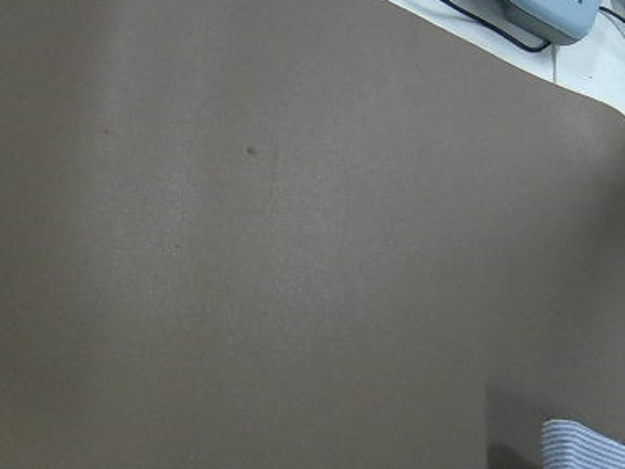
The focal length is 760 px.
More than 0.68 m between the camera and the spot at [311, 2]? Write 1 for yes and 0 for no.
0
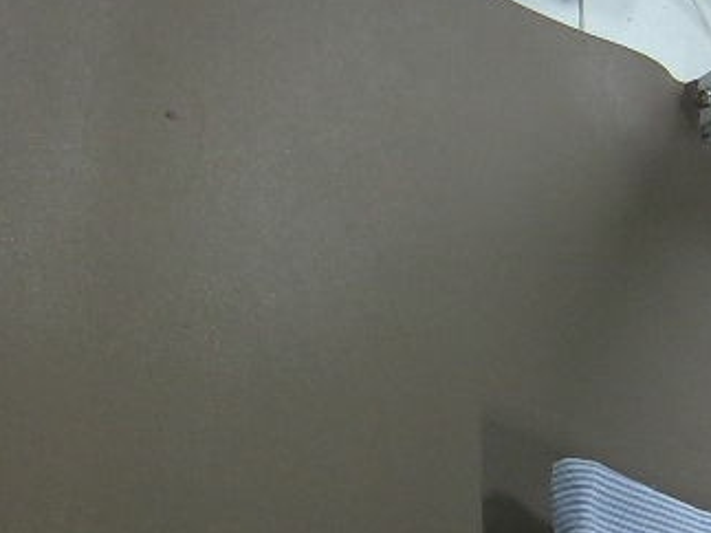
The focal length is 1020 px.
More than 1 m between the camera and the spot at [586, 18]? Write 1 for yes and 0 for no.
0
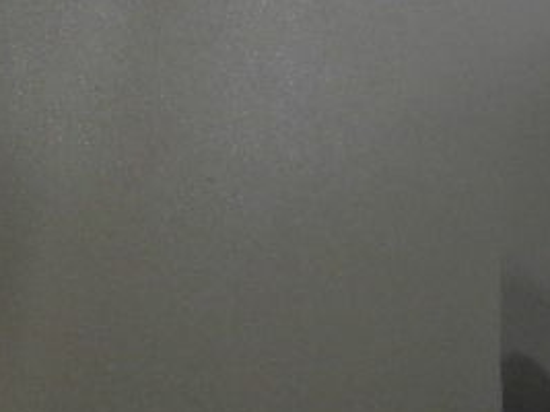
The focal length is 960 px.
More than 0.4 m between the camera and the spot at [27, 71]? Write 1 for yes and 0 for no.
0
